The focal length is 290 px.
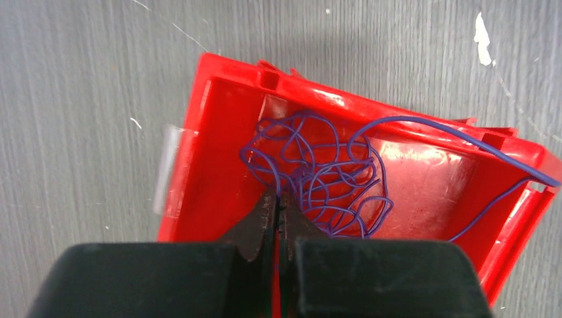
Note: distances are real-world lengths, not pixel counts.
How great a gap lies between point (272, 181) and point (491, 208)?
12.8cm

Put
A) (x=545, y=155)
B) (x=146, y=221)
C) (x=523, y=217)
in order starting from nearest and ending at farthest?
(x=545, y=155) < (x=523, y=217) < (x=146, y=221)

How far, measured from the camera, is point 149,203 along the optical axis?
0.241m

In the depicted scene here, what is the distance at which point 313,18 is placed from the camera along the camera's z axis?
0.609 feet

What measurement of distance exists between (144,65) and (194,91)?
0.400 feet

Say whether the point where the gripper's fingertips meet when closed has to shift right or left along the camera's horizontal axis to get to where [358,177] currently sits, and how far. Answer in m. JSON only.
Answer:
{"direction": "right", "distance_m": 0.053}

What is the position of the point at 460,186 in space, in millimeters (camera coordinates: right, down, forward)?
(111, 16, 176)

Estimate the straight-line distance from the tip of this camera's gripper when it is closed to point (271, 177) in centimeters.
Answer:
5.2

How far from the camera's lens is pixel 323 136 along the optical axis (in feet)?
0.611

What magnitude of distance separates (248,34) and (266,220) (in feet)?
0.484

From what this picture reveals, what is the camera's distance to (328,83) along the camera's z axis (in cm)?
19.0

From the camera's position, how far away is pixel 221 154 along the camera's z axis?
0.160 m

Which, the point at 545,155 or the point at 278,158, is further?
the point at 278,158

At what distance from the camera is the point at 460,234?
0.163 m

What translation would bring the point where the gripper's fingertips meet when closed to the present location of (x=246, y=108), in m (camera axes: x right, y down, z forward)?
(-0.017, -0.048, 0.019)

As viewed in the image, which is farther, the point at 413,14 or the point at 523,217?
the point at 413,14

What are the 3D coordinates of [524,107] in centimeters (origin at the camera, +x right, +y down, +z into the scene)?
(14.2, -3.1, 16.5)

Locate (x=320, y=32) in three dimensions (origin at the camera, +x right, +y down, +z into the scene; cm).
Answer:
(2.6, -8.4, 18.6)

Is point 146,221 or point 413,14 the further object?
point 146,221

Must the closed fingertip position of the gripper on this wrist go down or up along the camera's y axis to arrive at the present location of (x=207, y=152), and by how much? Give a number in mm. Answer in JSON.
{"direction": "up", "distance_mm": 22}

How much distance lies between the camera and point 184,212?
0.476ft

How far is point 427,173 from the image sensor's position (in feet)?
0.587

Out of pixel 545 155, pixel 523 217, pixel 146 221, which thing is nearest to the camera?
pixel 545 155

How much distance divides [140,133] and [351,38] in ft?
0.579

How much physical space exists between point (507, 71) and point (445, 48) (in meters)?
0.037

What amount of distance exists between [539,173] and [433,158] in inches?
2.49

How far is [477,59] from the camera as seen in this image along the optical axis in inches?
6.58
